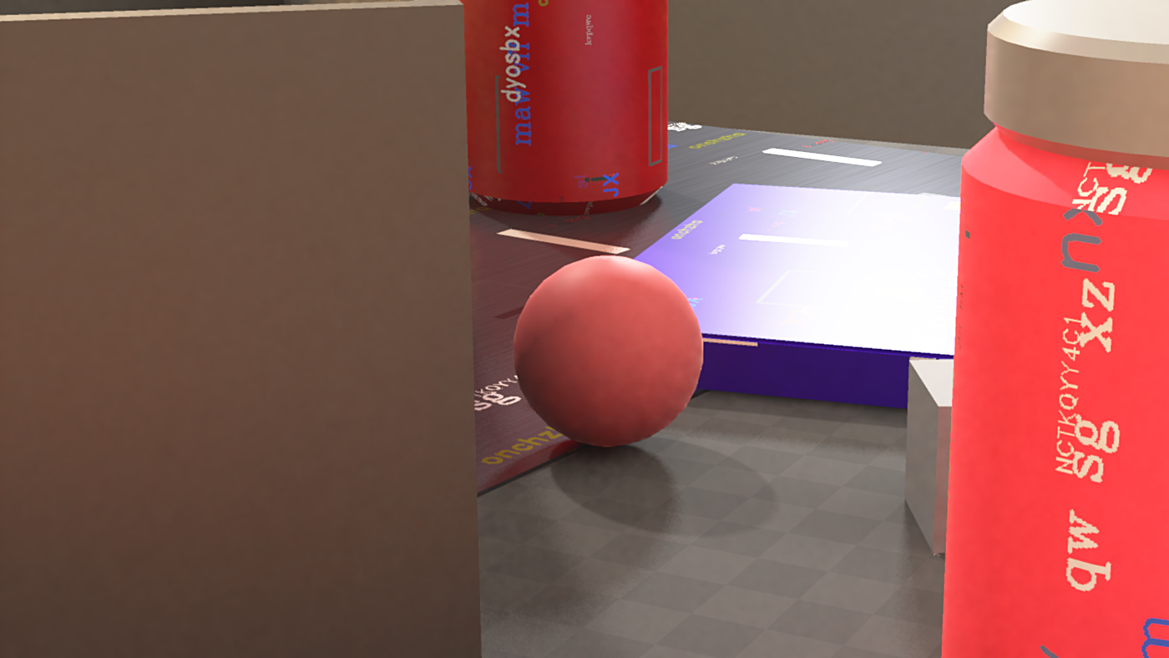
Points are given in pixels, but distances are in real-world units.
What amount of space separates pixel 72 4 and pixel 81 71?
37.6 centimetres

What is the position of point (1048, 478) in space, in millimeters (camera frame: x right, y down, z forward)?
(59, 19, 259)

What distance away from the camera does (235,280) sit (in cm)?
27.8

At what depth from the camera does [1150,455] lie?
0.818 feet

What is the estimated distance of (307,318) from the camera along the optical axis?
282 millimetres

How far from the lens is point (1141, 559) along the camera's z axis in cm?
25.3

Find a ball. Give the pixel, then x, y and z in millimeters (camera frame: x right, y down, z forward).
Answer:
(608,351), at (5, 5, 438)

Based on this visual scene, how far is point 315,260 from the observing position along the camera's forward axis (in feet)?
0.918

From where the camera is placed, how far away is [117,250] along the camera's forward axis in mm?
274

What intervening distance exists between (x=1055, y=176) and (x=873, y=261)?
0.313 meters

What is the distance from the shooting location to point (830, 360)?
0.489 m

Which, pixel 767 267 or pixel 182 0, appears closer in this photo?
pixel 767 267

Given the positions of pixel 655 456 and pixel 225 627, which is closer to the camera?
pixel 225 627

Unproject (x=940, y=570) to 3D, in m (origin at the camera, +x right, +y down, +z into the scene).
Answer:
(0.069, 0.047, 0.394)

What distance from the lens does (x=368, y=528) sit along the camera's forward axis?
0.958 feet

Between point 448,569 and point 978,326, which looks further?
point 448,569

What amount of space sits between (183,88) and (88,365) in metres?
0.040

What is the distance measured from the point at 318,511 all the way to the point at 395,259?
1.50 inches
